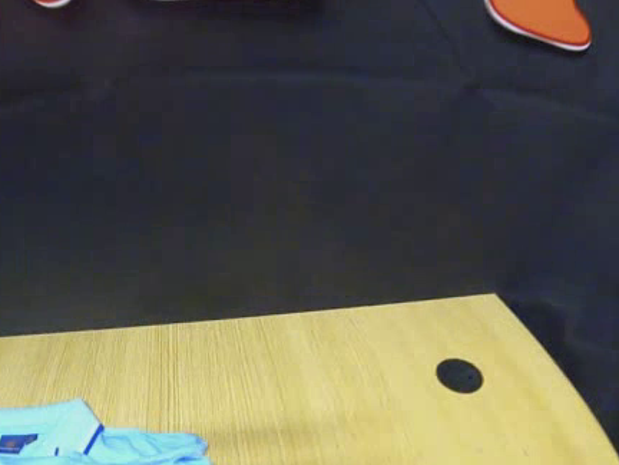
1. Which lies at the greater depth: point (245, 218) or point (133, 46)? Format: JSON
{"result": "point (245, 218)"}
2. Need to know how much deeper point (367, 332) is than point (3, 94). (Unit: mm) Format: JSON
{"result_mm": 224}
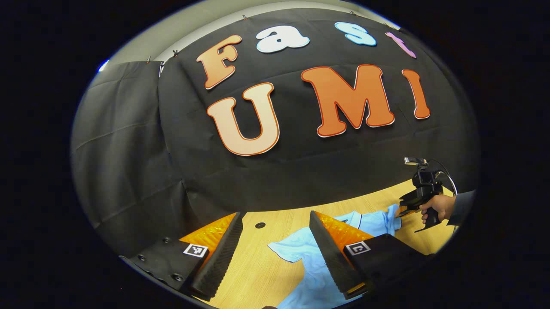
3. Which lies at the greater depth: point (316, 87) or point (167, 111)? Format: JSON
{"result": "point (167, 111)"}
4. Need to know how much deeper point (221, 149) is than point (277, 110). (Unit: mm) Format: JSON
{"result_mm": 138}
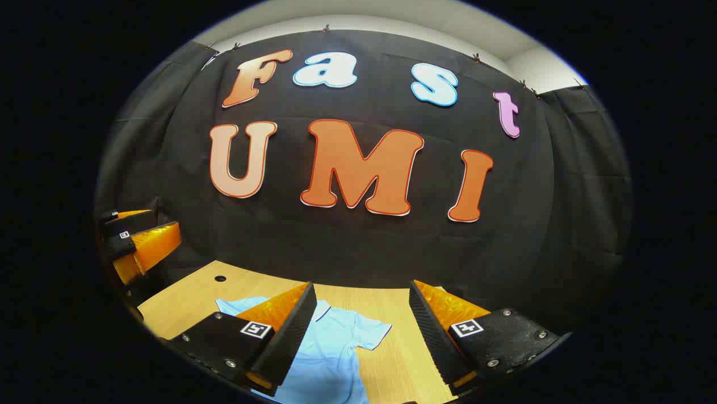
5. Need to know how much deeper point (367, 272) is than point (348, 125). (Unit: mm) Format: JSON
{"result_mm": 133}
